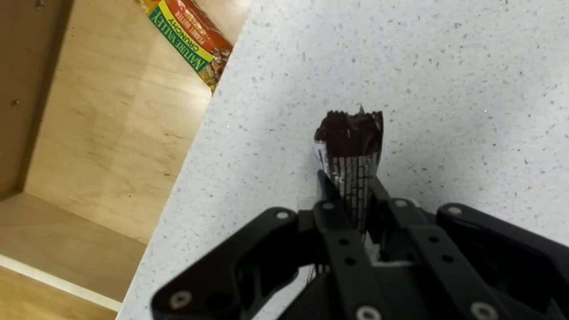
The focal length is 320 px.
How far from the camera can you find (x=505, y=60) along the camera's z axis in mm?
182

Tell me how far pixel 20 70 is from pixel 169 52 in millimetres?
137

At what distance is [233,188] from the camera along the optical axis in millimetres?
212

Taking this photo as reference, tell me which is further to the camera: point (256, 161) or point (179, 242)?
point (179, 242)

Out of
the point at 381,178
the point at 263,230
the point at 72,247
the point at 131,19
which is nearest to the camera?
the point at 263,230

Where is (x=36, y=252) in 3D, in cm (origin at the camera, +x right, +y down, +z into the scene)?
(-25.6, 9.8, 33.1)

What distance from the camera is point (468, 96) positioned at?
0.619 feet

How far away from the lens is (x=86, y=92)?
34.8 cm

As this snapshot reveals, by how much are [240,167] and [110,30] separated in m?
0.232

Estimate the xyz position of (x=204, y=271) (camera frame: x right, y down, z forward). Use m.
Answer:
(-0.023, 0.032, 0.091)

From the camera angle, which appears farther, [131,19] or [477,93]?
[131,19]

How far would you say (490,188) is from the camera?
0.208m

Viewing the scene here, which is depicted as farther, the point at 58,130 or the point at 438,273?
the point at 58,130

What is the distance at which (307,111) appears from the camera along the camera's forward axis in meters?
0.194

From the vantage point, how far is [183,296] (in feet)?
0.271

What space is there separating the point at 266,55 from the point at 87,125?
0.900 ft

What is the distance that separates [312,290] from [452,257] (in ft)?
0.128

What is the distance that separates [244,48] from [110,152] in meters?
0.264

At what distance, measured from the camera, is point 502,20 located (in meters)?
0.175

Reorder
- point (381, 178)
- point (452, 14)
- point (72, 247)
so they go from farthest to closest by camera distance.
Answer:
1. point (72, 247)
2. point (381, 178)
3. point (452, 14)

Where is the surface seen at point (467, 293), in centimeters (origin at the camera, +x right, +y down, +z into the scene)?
(4.1, 3.2, 7.4)

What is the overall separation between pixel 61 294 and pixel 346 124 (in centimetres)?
164.1

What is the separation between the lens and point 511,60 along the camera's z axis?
182 millimetres
